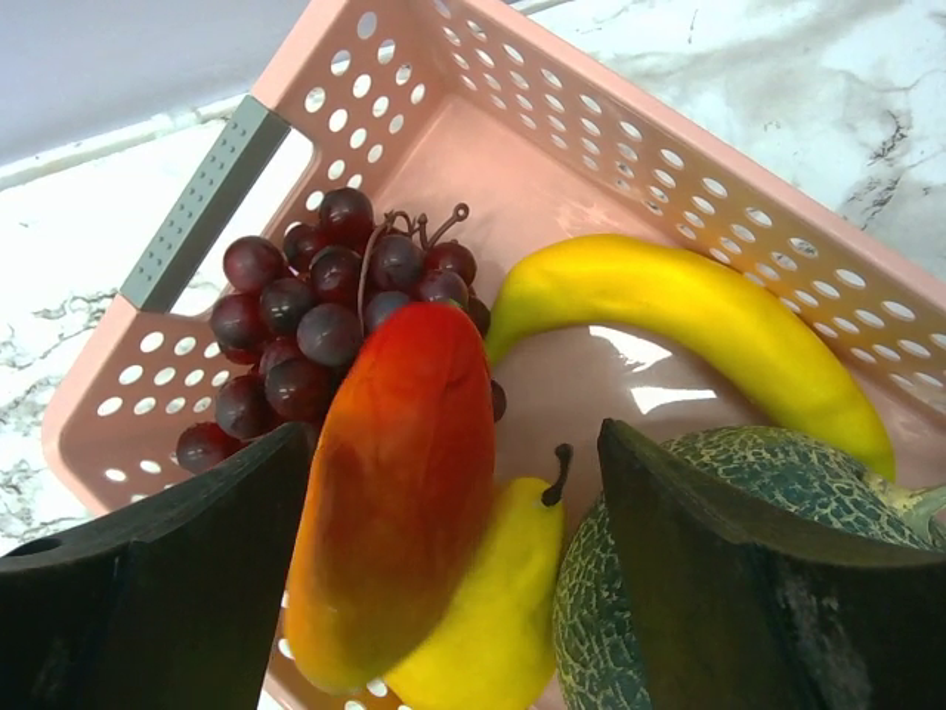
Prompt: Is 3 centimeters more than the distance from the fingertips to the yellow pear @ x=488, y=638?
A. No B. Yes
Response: A. No

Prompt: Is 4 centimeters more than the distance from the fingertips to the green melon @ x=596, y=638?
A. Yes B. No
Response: B. No

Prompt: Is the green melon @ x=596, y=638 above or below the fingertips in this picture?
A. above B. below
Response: B. below

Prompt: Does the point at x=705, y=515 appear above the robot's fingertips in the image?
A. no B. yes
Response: A. no

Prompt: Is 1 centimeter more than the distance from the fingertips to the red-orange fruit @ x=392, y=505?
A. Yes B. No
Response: B. No

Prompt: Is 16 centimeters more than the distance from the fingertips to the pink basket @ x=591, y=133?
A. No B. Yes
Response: B. Yes

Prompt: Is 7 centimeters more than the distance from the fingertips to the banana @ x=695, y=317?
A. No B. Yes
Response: A. No

